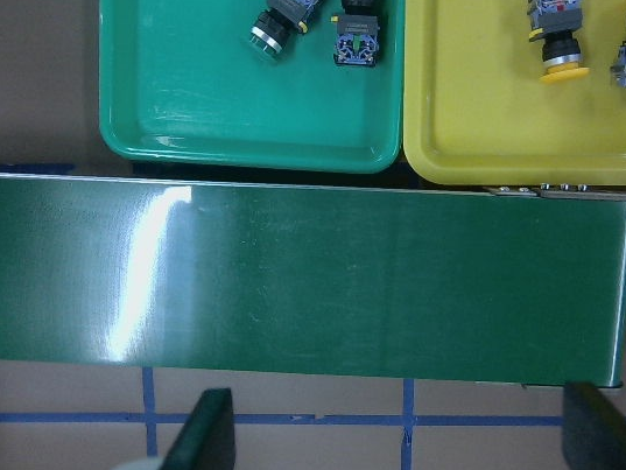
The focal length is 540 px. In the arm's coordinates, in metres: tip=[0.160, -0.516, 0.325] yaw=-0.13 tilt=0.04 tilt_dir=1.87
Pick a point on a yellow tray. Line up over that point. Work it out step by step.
Yellow tray: pixel (483, 123)
Spot straight below the gripper: (377, 252)
Gap right in the image ≈ 0.095 m
Gap up in the image ≈ 0.101 m
Image right, in the arm's axes = (cos(yaw), sin(yaw)) = (cos(-0.13), sin(-0.13)) = (0.992, -0.130)
Image up, in the arm's axes = (-sin(yaw), cos(yaw)) = (0.130, 0.992)
Move = gap right * image right + gap up * image up = 0.095 * (0.992, -0.130) + 0.101 * (0.130, 0.992) = (0.107, 0.088) m
Goal = tip + move = (0.160, -0.516) + (0.107, 0.088) = (0.267, -0.428) m
Length of the move = sqrt(0.107^2 + 0.088^2) = 0.139 m
Lined up already (within 0.02 m)? 0.139 >= 0.02, so no
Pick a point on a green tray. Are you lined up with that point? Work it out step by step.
Green tray: pixel (187, 91)
Spot straight below the gripper: (377, 252)
Gap right in the image ≈ -0.161 m
Gap up in the image ≈ 0.134 m
Image right, in the arm's axes = (cos(yaw), sin(yaw)) = (cos(-0.13), sin(-0.13)) = (0.992, -0.130)
Image up, in the arm's axes = (-sin(yaw), cos(yaw)) = (0.130, 0.992)
Move = gap right * image right + gap up * image up = -0.161 * (0.992, -0.130) + 0.134 * (0.130, 0.992) = (-0.142, 0.154) m
Goal = tip + move = (0.160, -0.516) + (-0.142, 0.154) = (0.018, -0.362) m
Length of the move = sqrt((-0.142)^2 + 0.154^2) = 0.209 m
Lined up (within 0.02 m)? 0.209 >= 0.02, so no
